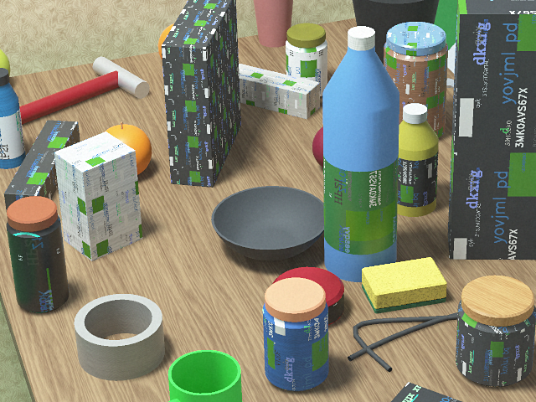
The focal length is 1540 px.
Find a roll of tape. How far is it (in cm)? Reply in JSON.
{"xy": [121, 352], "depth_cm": 168.6}
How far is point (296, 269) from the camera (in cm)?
181.9
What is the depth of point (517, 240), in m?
1.869
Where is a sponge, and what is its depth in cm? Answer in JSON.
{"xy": [404, 285], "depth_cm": 179.6}
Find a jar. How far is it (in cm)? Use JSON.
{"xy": [496, 331], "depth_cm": 163.4}
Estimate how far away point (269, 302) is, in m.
1.638
